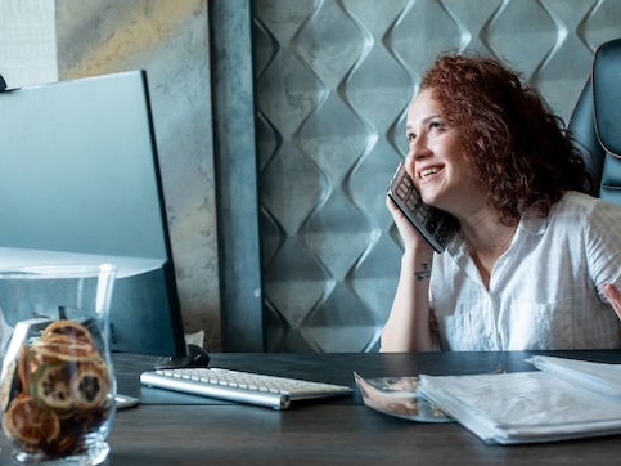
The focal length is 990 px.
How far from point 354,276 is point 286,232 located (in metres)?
0.23

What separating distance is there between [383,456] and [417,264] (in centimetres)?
101

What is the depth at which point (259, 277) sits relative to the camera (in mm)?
2713

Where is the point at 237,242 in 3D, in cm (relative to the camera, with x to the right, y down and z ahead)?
(-20, 3, 272)

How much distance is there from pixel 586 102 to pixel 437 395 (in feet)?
4.08

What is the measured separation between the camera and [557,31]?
104 inches

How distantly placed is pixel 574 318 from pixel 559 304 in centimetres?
4

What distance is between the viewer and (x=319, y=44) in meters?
2.71

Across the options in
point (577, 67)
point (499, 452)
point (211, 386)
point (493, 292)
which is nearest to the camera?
point (499, 452)

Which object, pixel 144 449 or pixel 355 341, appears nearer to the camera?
pixel 144 449

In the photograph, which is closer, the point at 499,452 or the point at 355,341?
the point at 499,452

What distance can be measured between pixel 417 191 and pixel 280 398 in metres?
0.88

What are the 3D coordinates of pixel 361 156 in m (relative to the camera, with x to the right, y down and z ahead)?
(0.14, -0.21, 2.73)

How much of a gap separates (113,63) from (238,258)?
24.7 inches

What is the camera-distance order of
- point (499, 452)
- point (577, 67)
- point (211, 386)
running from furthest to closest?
1. point (577, 67)
2. point (211, 386)
3. point (499, 452)

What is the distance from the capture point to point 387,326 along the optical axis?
2.02 metres

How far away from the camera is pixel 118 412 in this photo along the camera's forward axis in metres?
1.27

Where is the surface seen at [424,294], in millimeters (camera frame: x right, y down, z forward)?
(229, 122, 1980)

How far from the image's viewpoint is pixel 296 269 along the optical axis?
2773 mm

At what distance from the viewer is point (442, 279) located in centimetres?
203

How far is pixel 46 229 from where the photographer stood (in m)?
1.32

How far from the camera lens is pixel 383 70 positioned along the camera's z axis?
106 inches

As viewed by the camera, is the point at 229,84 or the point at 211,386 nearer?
the point at 211,386
